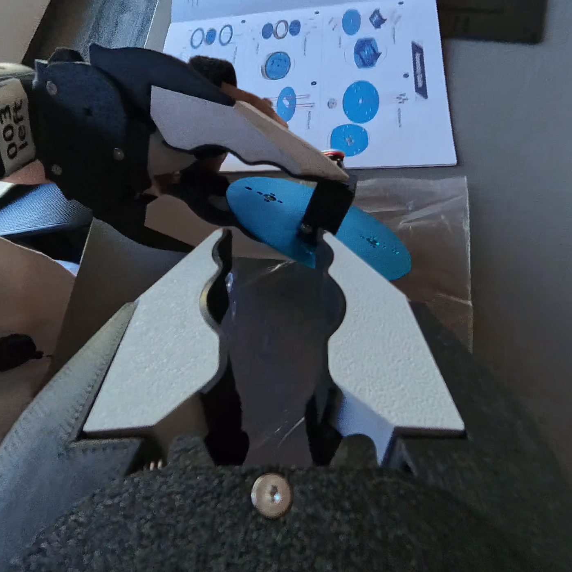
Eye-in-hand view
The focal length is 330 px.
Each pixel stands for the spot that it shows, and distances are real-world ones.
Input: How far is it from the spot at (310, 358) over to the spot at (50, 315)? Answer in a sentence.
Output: A string stretched from the spot at (310, 358) to the spot at (50, 315) would measure 23.1cm.
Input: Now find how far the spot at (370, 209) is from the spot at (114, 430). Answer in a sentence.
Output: The 3D distance between the spot at (114, 430) and the spot at (370, 209) comes to 23.6cm.
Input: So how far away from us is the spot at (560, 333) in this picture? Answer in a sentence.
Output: The photo places the spot at (560, 333) at a depth of 21.4cm.
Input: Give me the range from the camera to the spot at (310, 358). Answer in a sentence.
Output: The camera sees the spot at (310, 358) at a depth of 22.9cm.
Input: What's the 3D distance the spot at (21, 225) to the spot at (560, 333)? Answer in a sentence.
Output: The vector from the spot at (21, 225) to the spot at (560, 333) has a length of 58.1cm.
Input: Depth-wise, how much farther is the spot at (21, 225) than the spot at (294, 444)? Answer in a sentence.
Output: Subtracting the depth of the spot at (294, 444) from that of the spot at (21, 225) gives 21.4cm.
